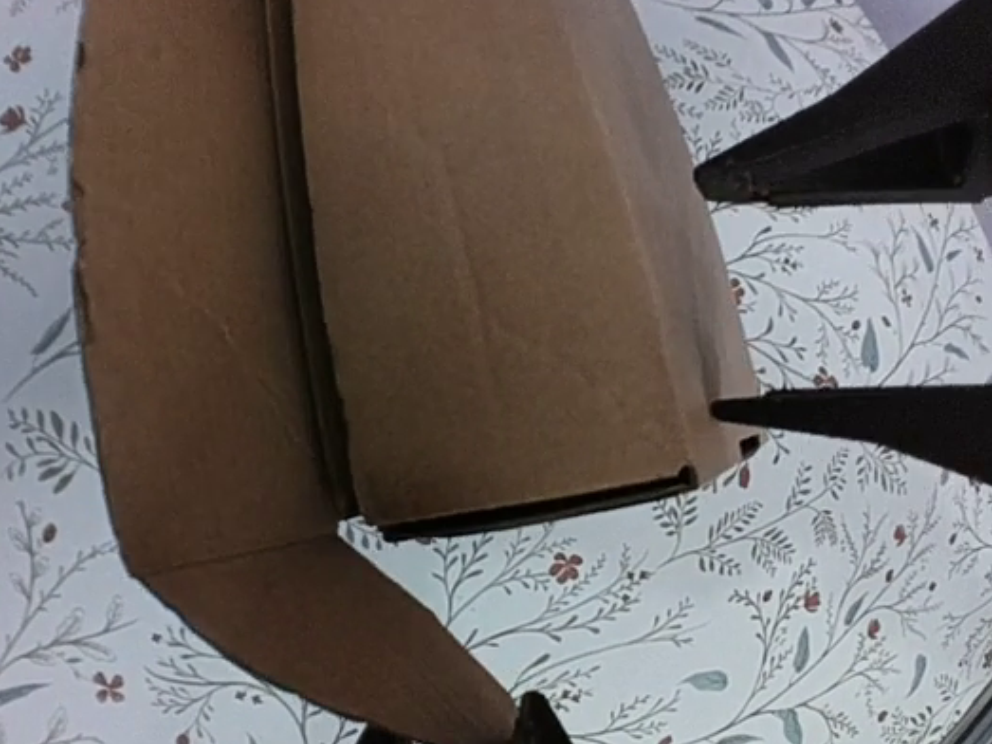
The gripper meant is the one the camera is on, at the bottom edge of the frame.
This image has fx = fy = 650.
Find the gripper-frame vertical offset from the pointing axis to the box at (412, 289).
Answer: up: 5.5 cm
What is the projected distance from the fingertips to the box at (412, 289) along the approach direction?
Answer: 5.0 cm
